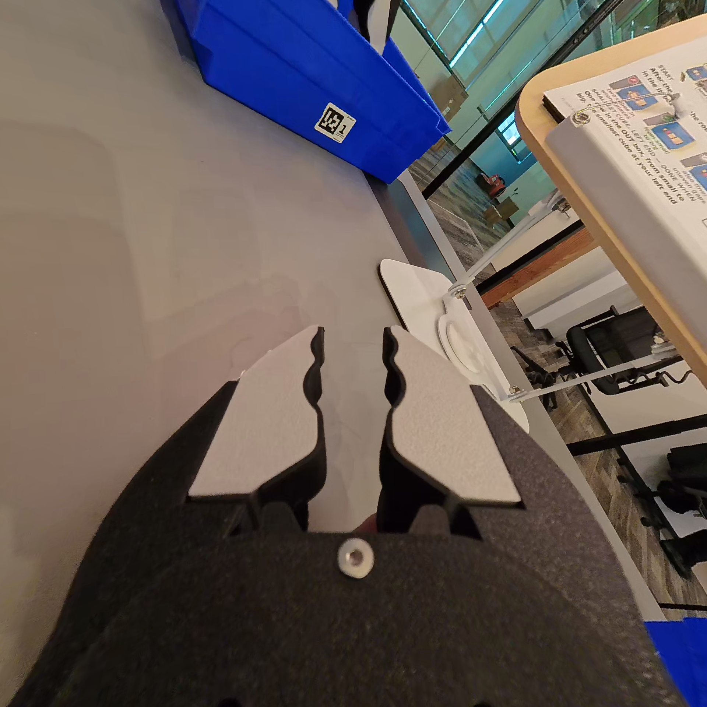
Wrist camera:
Work out how far the point at (589, 242) is from the camera's viewpoint. (Unit: inches)
Answer:
80.7 in
Calculate the distance from the point at (407, 186) to the point at (589, 242). (Unit: inches)
Answer:
87.7 in
What's the distance to the point at (280, 13) from the camera position (inches)?
Answer:
9.0 in
Judge whether the point at (398, 17) lies more than 260 in away from the camera. Write 1 for yes and 0 for no.
Answer:
0
Check whether the point at (407, 186) lies at a greater depth than the point at (705, 357). Write 1 for yes and 0 for no.
Answer:
1
Is distance camera to the point at (252, 325) smaller than 20 in? Write 1 for yes and 0 for no.
Answer:
1
Depth estimate for the point at (633, 153), please. (Unit: inches)
Answer:
8.4 in
